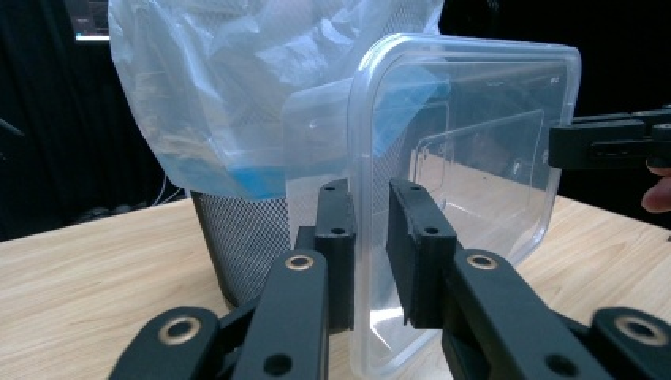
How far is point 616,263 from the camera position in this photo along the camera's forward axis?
38.5cm

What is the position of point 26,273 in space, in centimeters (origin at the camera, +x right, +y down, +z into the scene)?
(-35.3, 9.4, 38.9)

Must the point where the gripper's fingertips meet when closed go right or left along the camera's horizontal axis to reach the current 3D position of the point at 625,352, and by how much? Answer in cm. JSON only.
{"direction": "right", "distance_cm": 3.2}

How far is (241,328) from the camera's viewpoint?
6.6 cm

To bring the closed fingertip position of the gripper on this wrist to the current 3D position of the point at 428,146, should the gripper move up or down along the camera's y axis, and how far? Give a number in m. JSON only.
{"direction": "up", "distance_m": 0.029}

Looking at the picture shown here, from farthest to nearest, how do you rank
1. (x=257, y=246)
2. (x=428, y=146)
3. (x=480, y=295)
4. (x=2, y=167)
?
(x=2, y=167)
(x=257, y=246)
(x=428, y=146)
(x=480, y=295)

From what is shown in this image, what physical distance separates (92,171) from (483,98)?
2.20 m

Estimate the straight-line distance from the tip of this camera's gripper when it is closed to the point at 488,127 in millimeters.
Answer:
124

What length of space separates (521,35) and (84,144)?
2144 mm

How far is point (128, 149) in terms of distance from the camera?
6.306 feet

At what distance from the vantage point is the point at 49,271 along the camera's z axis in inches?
15.44

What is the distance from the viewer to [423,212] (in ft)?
0.27

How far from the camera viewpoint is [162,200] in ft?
6.88

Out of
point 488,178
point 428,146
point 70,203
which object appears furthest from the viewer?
point 70,203

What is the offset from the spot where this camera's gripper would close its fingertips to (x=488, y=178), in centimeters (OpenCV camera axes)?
(8.5, -1.5, 9.9)

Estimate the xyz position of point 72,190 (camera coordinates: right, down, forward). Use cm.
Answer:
(-143.6, 0.2, 185.5)

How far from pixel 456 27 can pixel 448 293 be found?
175.9cm

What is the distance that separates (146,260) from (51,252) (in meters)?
0.13

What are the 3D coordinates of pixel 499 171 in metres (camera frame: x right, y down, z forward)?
(0.104, -0.012, 0.218)

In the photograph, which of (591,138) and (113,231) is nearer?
(591,138)

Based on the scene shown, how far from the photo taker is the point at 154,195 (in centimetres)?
207.1

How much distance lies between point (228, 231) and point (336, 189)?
0.21 m

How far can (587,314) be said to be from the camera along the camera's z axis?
0.32m

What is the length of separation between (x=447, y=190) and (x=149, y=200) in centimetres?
222.1

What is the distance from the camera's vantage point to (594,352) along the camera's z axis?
0.178 feet

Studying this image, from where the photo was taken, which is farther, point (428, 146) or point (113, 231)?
point (113, 231)

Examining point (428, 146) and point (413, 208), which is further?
point (428, 146)
